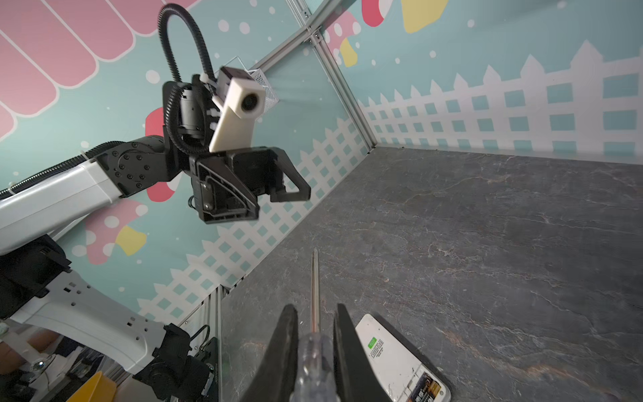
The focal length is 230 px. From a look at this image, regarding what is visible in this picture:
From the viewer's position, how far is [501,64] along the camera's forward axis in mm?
392

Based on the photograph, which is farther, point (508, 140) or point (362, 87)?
point (362, 87)

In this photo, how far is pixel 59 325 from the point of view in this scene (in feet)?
1.070

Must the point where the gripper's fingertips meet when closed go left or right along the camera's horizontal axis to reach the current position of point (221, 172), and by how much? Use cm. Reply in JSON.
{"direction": "left", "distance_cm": 9.2}

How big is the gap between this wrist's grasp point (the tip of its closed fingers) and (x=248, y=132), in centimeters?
22.0

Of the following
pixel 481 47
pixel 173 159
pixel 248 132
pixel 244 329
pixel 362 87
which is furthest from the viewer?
pixel 362 87

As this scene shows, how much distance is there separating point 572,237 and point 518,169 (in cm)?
15.2

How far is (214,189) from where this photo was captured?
0.232m

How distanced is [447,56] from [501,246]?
0.355 metres

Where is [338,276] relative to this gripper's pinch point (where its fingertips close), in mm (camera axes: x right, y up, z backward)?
(48, -117, -387)

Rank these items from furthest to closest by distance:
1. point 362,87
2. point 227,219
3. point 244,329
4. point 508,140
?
point 362,87
point 244,329
point 508,140
point 227,219

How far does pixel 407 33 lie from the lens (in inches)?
19.42

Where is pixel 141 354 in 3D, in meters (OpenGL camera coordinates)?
(-0.293, -0.255, -0.378)

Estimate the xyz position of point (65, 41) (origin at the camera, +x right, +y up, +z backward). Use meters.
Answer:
(-0.580, 0.326, -0.518)

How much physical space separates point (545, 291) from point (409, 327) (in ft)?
0.552

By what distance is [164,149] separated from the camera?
11.77 inches

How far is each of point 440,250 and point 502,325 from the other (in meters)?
0.129

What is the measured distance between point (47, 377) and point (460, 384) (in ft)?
5.123

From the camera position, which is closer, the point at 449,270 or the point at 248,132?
the point at 248,132

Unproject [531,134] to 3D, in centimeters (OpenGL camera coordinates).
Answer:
(40.7, 10.2, -42.4)

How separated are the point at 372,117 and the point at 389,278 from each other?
551 millimetres

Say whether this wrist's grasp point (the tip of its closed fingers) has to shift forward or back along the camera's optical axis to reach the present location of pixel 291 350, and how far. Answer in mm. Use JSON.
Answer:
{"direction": "back", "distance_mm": 27}

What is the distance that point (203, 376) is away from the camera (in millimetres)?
451

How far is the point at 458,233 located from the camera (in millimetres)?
386

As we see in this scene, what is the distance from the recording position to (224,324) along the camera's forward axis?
595mm

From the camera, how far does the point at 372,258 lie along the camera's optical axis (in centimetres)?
45.9

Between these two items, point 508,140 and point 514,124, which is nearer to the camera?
point 514,124
